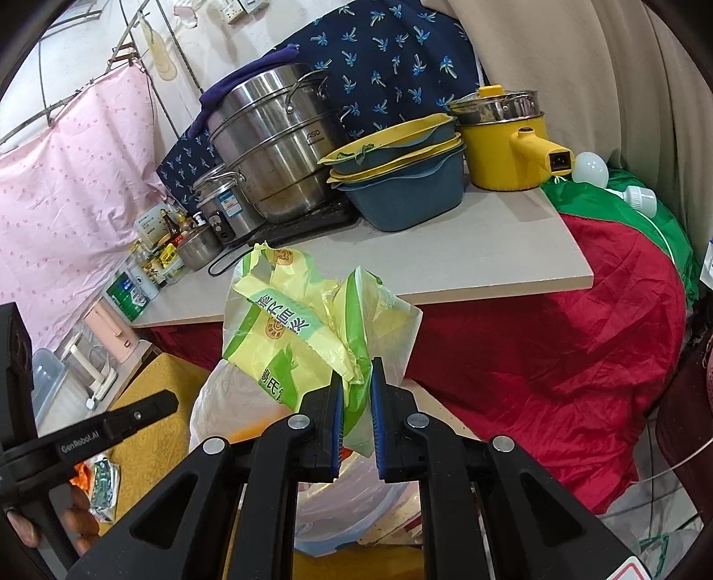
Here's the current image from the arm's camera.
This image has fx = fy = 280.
(1) What's the distance to the spot at (291, 483) from the camera position, in millimeters? Just the number.
Solution: 57
(2) hey which is further back, the spot at (302, 147) or the spot at (355, 131)
Solution: spot at (355, 131)
(3) whats closer to the camera the spot at (398, 141) or the spot at (344, 519)
Solution: spot at (344, 519)
(4) So how far is the spot at (355, 131) from the spot at (344, 519), in millimeters? Just the number.
Solution: 912
(5) Estimate depth: the spot at (406, 238). I need it in millimeters. Just the number.
Solution: 388
(6) Distance of the spot at (525, 102) from the lens, in millimeters? Just the number.
Solution: 279
